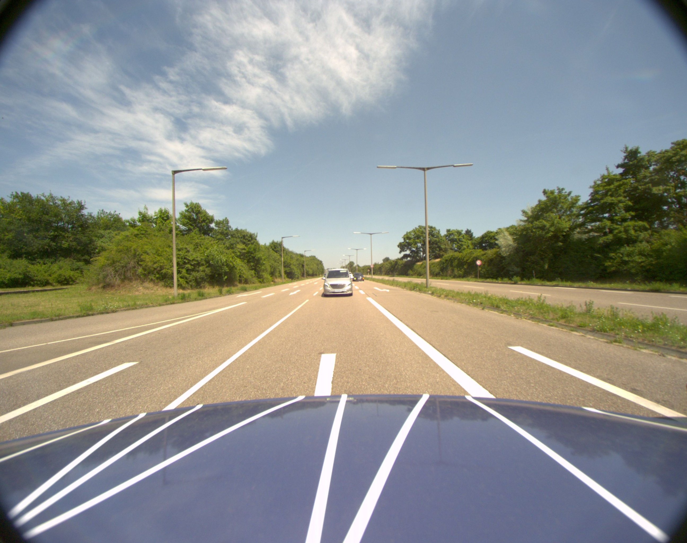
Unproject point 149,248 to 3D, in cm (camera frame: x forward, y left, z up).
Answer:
(2107, 1703, 222)

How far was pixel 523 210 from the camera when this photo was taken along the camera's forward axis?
2326cm

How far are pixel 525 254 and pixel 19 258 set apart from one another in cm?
6496

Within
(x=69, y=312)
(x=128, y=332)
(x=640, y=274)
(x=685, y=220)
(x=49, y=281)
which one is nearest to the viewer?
(x=128, y=332)

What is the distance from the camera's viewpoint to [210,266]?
24430mm

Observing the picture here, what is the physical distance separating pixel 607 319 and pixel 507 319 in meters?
2.23

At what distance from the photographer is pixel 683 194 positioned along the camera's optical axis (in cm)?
1614

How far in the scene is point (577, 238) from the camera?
82.0ft

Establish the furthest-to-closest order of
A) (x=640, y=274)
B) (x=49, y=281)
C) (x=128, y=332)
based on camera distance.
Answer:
1. (x=49, y=281)
2. (x=640, y=274)
3. (x=128, y=332)

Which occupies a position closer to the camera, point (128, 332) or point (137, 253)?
point (128, 332)

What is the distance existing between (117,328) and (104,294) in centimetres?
1471

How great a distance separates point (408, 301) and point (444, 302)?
190 centimetres

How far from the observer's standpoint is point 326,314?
31.7 ft

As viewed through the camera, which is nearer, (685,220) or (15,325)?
(15,325)

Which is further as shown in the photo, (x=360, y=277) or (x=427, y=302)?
(x=360, y=277)

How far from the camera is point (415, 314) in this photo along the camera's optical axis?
30.1ft

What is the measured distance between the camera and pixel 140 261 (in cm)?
2055

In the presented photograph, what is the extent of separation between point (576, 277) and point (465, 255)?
699 inches

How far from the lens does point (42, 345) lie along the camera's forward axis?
648 cm

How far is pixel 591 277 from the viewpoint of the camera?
1971 cm

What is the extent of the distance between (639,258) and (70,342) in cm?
3023

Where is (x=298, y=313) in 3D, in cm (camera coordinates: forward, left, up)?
(1035, 201, -167)

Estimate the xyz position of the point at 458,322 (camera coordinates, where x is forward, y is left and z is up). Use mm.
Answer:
(7613, -3573, -1522)
